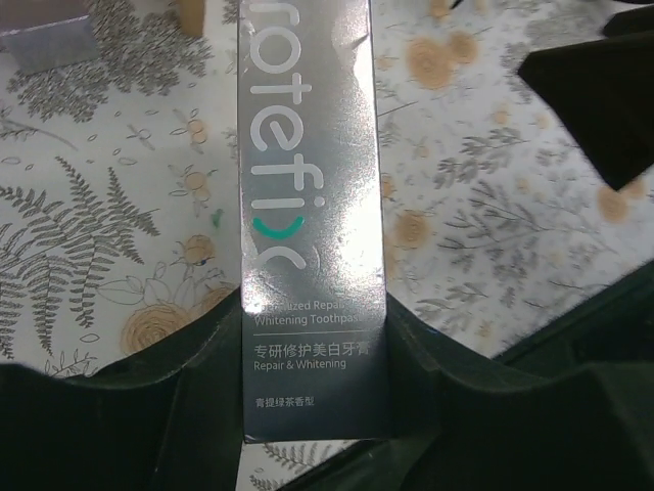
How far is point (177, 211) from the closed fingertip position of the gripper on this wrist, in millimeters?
138

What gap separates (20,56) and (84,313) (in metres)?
0.145

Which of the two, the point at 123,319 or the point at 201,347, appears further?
the point at 123,319

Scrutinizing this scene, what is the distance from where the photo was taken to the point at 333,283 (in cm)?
11.8

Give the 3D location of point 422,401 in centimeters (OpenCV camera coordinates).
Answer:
(2.0, 3.0, 7.8)

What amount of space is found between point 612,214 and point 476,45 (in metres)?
0.202

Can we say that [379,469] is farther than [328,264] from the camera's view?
Yes

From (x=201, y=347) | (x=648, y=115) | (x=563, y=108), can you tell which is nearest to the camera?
(x=201, y=347)

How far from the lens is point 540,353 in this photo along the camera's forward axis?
321 millimetres

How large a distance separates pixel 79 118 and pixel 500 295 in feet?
1.050

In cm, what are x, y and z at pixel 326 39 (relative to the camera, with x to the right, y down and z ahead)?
(0.2, -6.7, 12.8)

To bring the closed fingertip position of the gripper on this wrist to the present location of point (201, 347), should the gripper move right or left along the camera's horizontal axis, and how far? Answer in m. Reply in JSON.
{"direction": "left", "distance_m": 0.025}

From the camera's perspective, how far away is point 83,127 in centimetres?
23.8

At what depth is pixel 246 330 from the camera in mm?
116

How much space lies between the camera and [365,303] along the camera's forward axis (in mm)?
118

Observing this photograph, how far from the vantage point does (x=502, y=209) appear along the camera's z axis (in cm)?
33.0

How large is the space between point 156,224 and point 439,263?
0.201 m

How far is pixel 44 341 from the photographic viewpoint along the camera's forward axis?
0.216 metres

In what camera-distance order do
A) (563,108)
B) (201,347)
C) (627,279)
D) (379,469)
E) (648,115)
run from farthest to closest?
(627,279) → (379,469) → (563,108) → (648,115) → (201,347)

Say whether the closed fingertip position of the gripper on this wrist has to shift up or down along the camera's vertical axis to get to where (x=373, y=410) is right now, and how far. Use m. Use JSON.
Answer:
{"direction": "down", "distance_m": 0.028}

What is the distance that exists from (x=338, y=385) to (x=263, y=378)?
0.071ft

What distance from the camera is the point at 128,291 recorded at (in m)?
0.233

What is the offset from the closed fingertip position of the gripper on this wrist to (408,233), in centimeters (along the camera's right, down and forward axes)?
(6.8, -3.0, 14.9)

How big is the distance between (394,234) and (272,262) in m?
0.189

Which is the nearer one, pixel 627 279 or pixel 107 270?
pixel 107 270

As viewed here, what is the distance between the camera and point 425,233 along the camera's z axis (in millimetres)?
303

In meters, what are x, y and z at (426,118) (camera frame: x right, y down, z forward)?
(0.086, -0.105, 0.319)
